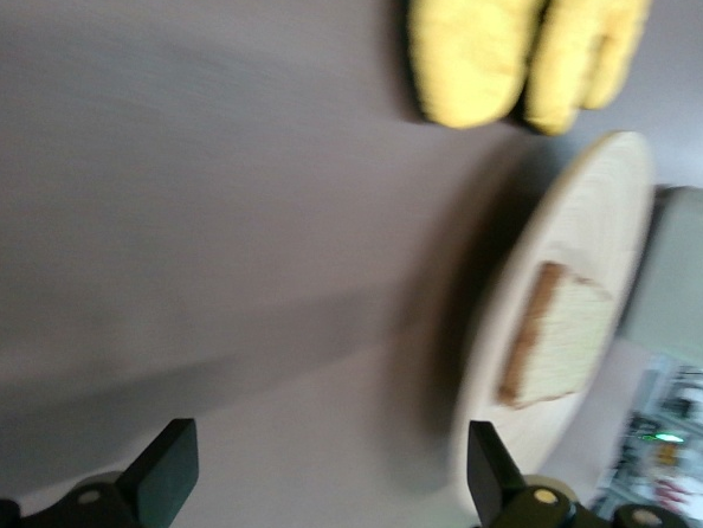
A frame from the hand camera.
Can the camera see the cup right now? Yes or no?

No

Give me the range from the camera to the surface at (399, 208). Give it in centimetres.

Roughly 22.3 centimetres

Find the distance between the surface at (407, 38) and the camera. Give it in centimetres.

Roughly 19.2 centimetres

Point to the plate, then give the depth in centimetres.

(594, 220), 36.6 centimetres

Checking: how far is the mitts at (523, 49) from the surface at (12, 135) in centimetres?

Roughly 22.0 centimetres

